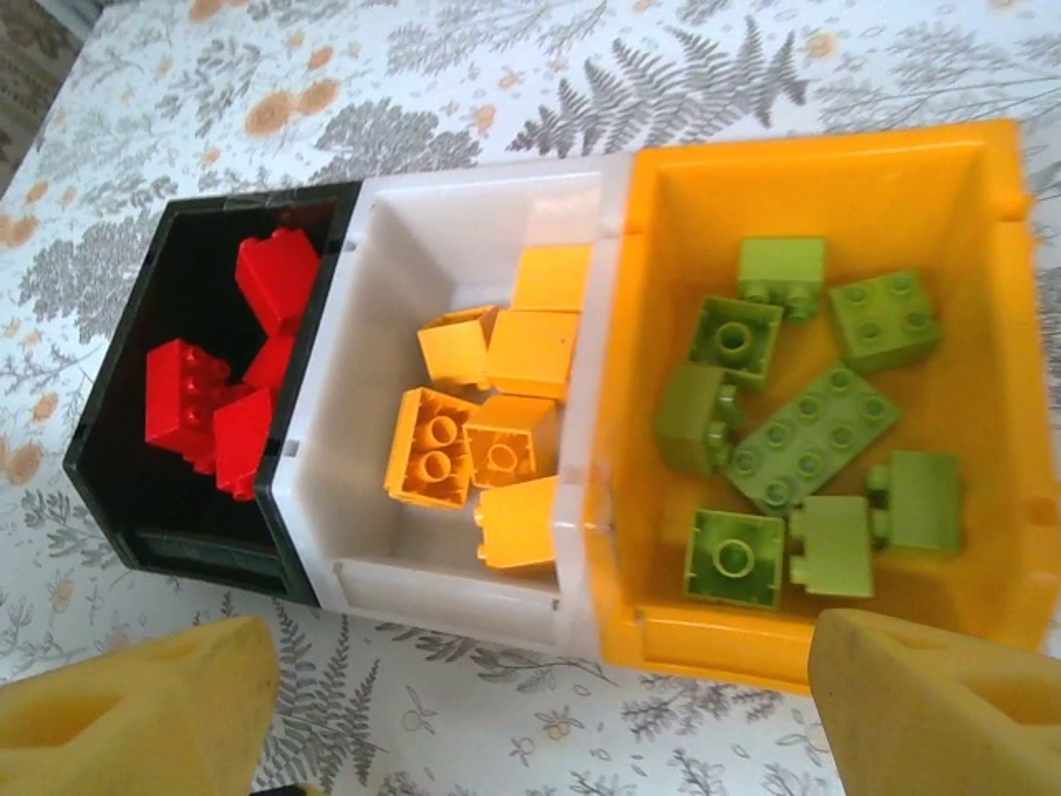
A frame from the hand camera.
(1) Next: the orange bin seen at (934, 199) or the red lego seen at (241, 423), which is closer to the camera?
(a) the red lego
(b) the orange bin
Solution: (b) the orange bin
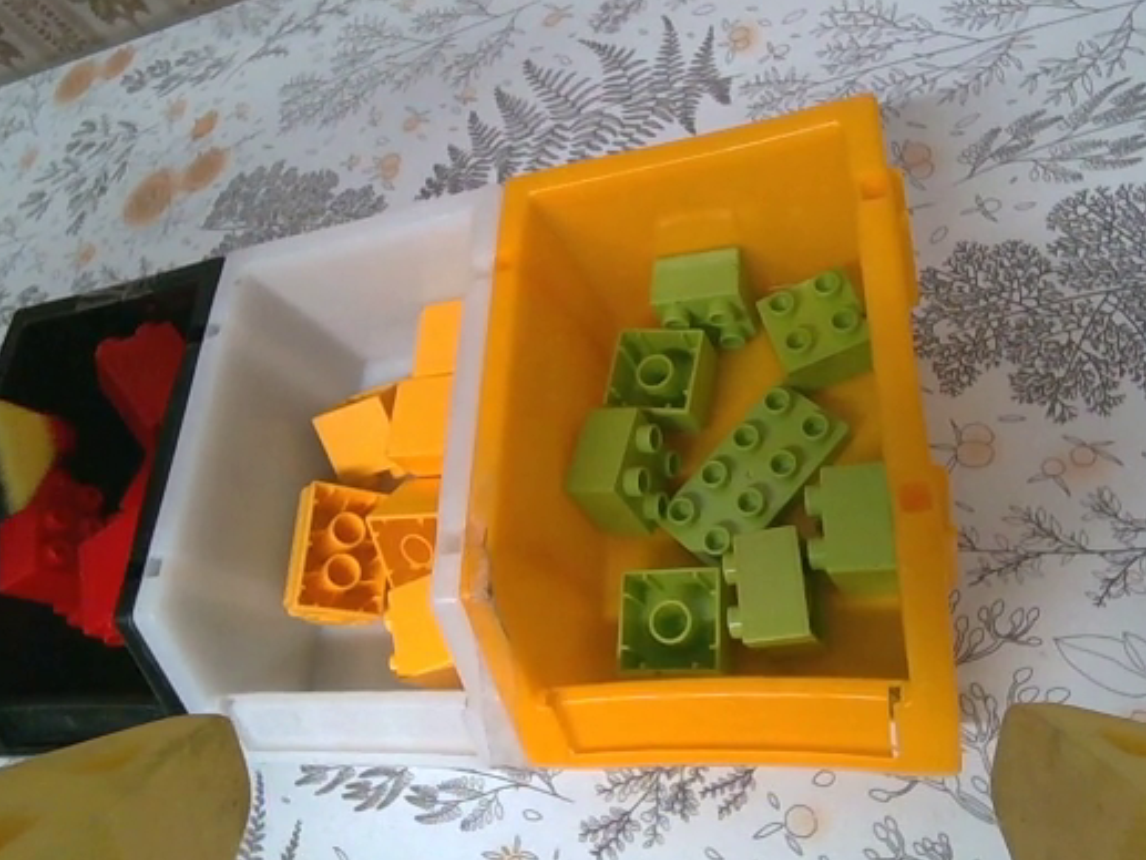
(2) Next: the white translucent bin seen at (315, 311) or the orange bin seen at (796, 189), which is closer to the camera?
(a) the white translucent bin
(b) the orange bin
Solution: (b) the orange bin
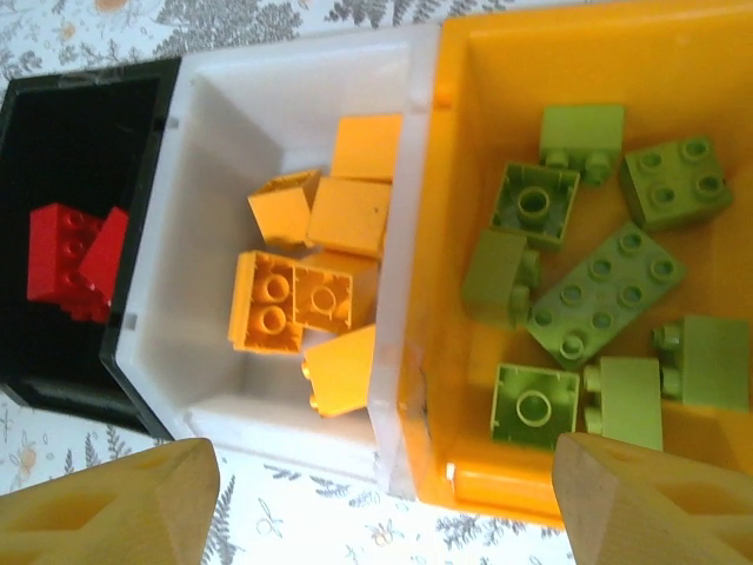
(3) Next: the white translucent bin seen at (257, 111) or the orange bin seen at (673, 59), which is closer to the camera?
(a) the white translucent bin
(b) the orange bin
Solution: (b) the orange bin
